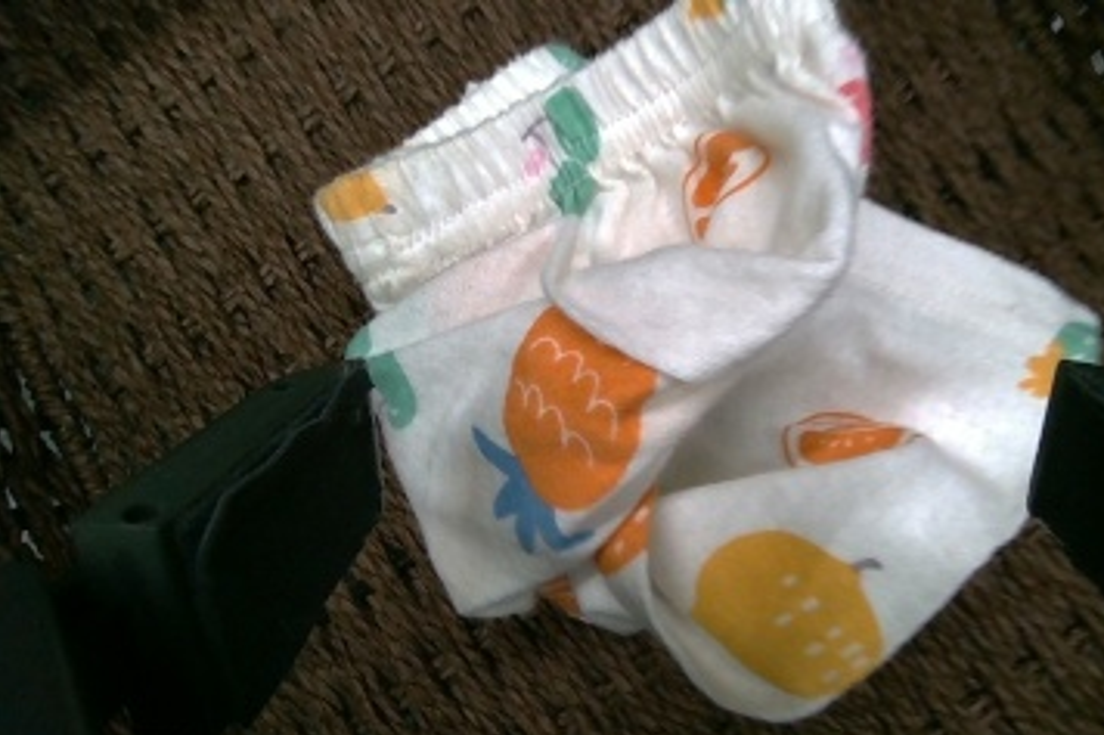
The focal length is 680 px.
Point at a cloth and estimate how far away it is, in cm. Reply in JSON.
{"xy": [711, 373], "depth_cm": 9.2}
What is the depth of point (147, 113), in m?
0.17
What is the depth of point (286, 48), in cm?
16.7
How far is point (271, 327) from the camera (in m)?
0.16
